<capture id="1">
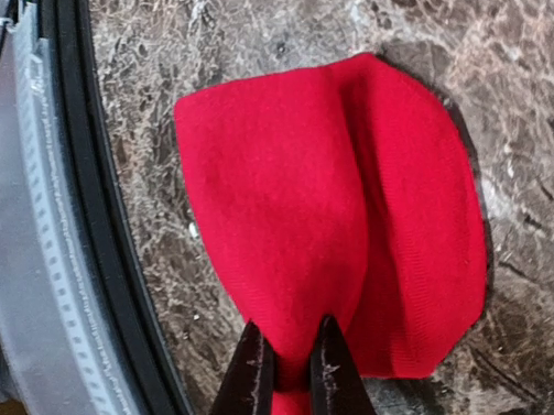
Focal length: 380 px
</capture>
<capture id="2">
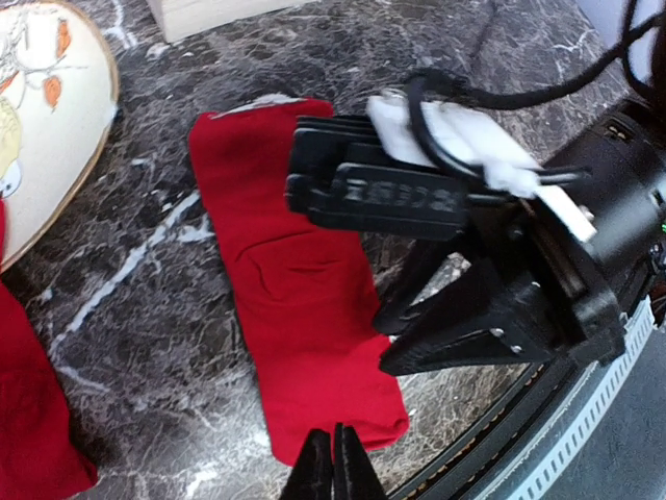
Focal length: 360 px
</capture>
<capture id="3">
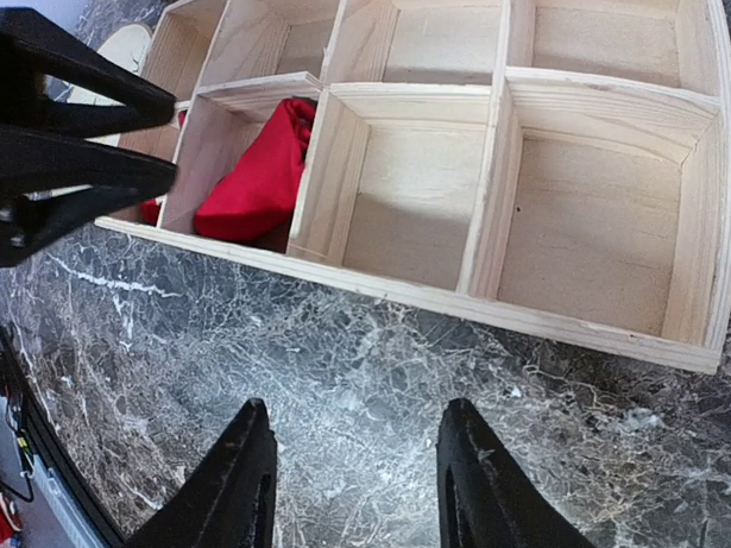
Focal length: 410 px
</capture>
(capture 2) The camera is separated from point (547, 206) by 4 inches.
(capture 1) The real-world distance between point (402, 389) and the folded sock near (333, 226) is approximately 2 inches.
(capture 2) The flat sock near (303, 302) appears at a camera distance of 8 inches.
